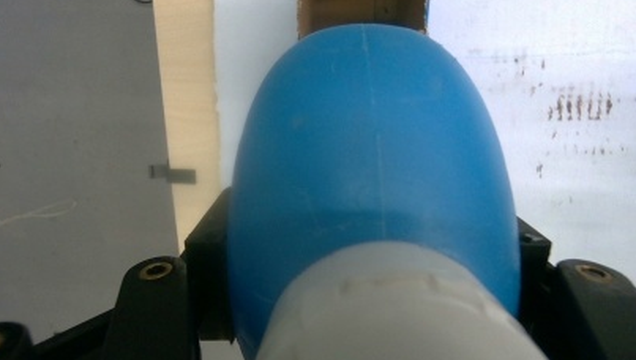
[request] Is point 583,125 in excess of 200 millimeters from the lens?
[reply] Yes.
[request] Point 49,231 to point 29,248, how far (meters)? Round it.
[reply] Just about 0.12 meters.
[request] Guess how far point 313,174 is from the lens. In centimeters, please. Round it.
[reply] Approximately 7 centimeters.
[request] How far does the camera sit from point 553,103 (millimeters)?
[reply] The camera is 418 millimeters from point 553,103.
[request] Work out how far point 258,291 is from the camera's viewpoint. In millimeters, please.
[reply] The depth is 67 millimeters.
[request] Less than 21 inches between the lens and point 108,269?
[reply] No.
